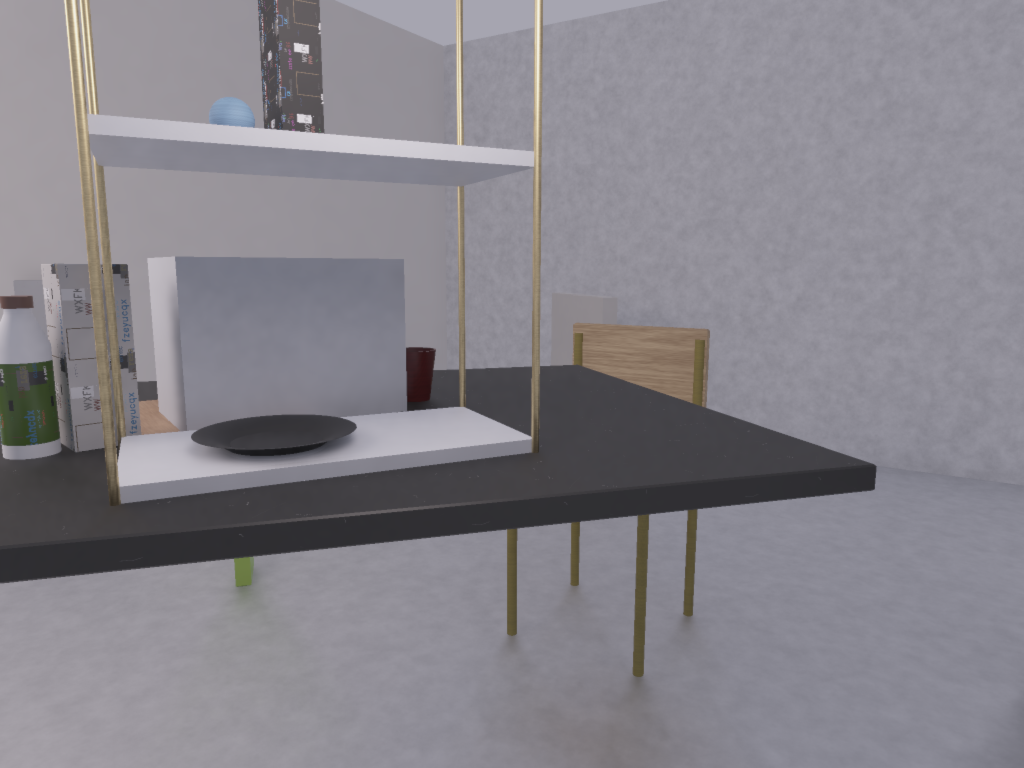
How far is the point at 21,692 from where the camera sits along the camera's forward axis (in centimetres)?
173.8

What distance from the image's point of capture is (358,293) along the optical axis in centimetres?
99.0

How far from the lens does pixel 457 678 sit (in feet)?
5.917

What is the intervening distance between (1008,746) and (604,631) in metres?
0.948

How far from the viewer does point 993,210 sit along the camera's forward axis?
335.5 centimetres

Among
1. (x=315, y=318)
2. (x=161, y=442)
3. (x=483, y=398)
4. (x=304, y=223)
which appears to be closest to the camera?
(x=161, y=442)

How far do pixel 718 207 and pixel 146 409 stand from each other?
11.705 ft

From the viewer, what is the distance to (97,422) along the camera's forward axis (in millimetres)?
825

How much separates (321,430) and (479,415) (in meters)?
0.214

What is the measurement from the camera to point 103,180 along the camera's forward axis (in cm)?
77.9

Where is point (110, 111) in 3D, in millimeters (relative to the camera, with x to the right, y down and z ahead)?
(-1712, -1162, 3067)

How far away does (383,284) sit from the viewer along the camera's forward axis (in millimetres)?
1009

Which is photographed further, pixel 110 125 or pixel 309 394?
pixel 309 394

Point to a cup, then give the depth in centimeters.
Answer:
(419, 373), 111.6 centimeters

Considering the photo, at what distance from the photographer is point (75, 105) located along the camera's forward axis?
0.580 metres

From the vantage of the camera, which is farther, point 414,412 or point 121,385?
point 414,412

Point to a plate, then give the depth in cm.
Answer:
(274, 434), 82.0 cm

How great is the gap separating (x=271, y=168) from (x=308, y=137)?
0.149 meters

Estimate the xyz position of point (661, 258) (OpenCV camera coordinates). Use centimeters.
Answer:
(88.2, -74.1, 424.5)
